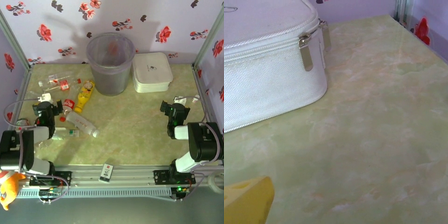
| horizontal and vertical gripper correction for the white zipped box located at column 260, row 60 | left: 4 in, up: 2 in |
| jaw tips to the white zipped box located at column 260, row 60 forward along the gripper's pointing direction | 4 in |
